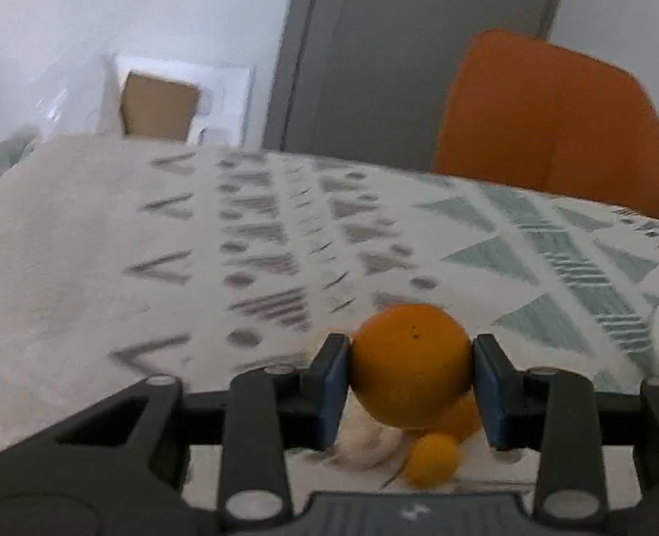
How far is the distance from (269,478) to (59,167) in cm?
44.4

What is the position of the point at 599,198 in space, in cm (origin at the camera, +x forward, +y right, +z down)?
(85.8, 46.9, -11.8)

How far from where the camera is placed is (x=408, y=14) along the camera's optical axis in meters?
1.58

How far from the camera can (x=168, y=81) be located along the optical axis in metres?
1.56

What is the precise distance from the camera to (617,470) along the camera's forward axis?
0.813 feet

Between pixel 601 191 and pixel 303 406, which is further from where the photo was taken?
pixel 601 191

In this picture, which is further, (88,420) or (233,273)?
(233,273)

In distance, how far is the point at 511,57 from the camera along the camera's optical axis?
0.78 metres

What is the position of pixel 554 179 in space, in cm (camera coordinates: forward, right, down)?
(86.2, 38.4, -15.0)

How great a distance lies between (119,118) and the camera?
1551 mm

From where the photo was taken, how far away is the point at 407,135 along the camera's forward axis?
5.940 feet

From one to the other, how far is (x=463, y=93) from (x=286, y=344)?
0.56 metres

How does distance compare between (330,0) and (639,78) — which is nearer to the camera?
(639,78)

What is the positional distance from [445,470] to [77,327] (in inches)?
8.11

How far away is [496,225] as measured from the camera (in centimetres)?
49.3

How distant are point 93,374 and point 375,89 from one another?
1.61 m

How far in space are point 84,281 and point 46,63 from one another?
5.177ft

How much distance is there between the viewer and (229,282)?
34.0cm

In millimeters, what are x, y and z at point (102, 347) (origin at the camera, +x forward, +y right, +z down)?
(271, -123, 44)

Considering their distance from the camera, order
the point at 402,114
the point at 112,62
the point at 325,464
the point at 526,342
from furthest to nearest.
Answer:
the point at 402,114 → the point at 112,62 → the point at 526,342 → the point at 325,464

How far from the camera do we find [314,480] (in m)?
0.23

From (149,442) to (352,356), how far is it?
70 mm

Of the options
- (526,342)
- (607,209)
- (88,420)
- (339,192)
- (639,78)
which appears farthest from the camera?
(639,78)
